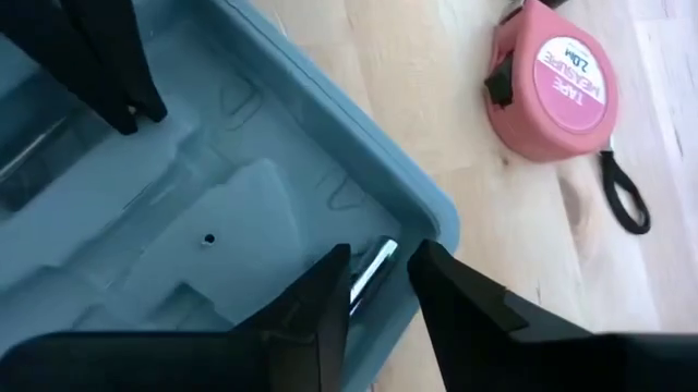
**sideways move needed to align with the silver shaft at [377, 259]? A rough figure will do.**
left 2 millimeters

